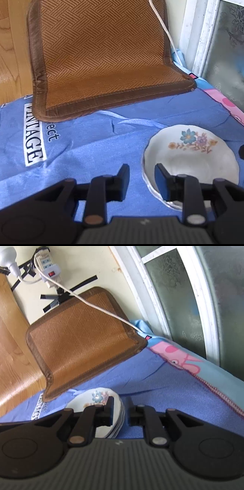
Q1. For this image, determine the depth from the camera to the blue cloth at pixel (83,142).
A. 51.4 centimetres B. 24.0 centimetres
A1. B

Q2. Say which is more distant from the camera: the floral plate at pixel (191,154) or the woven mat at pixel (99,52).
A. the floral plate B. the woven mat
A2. B

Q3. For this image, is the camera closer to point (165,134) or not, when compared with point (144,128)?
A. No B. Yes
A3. B

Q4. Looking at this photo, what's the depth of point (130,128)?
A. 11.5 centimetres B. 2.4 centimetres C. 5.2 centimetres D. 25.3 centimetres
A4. D

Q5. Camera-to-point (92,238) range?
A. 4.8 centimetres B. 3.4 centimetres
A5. A

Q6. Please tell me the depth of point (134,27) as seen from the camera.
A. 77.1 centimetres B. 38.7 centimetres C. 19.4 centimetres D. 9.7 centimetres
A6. B

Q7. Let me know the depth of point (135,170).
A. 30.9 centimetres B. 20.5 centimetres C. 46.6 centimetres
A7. B

